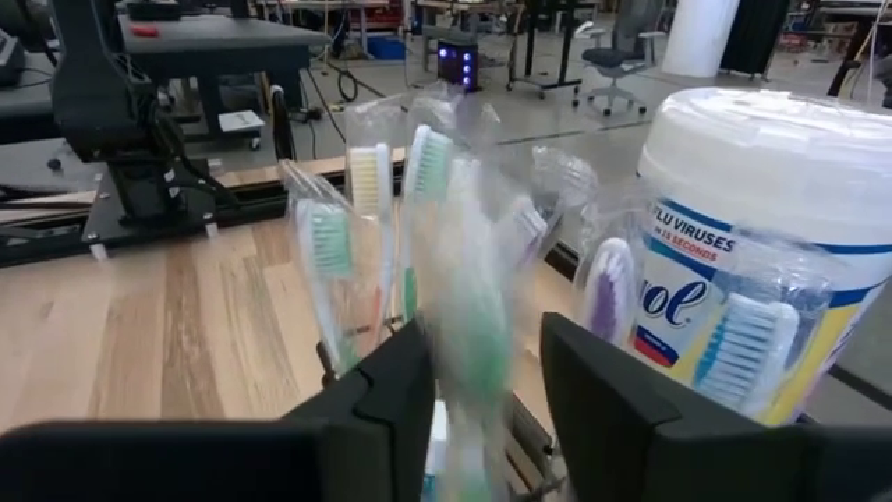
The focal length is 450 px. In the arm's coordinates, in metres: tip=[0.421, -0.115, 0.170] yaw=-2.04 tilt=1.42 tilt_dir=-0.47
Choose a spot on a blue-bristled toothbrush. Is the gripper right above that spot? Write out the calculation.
Blue-bristled toothbrush: at (739, 375)
Going straight down, the gripper lands at: (489, 329)
Gap right in the image: about 0.066 m
Gap up in the image: about 0.001 m
Image right, in the arm's axes = (cos(yaw), sin(yaw)) = (cos(-2.04), sin(-2.04)) = (-0.452, -0.892)
Image up, in the arm's axes = (-sin(yaw), cos(yaw)) = (0.892, -0.452)
Move = gap right * image right + gap up * image up = 0.066 * (-0.452, -0.892) + 0.001 * (0.892, -0.452) = (-0.029, -0.059) m
New position = tip + move = (0.421, -0.115) + (-0.029, -0.059) = (0.392, -0.174) m
Length of the move = sqrt((-0.029)^2 + (-0.059)^2) = 0.066 m
Lined up (within 0.02 m)? 0.066 >= 0.02, so no
